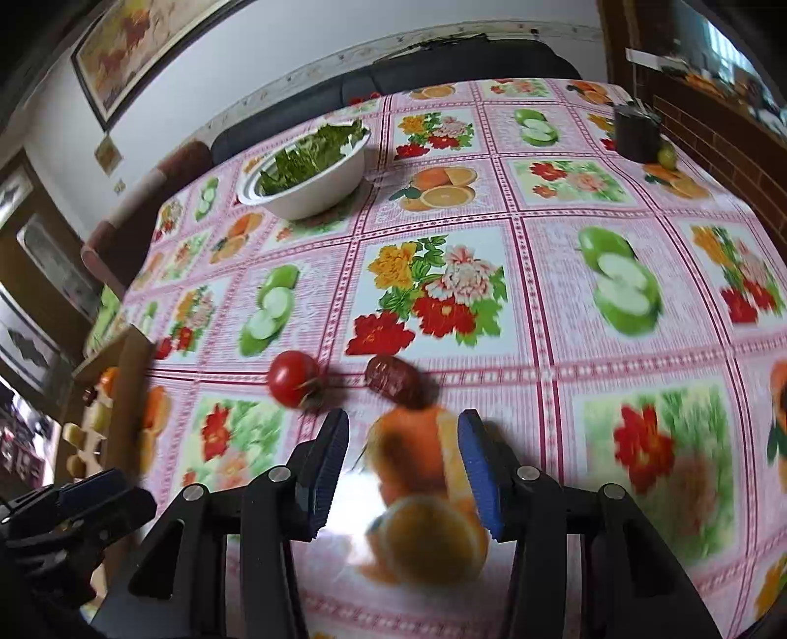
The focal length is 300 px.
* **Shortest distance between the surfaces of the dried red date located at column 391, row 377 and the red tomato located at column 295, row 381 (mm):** 22 mm
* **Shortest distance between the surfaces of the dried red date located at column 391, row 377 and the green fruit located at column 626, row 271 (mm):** 128 mm
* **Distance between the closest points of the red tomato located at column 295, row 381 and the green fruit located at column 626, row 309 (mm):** 152 mm
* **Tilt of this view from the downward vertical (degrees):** 40°
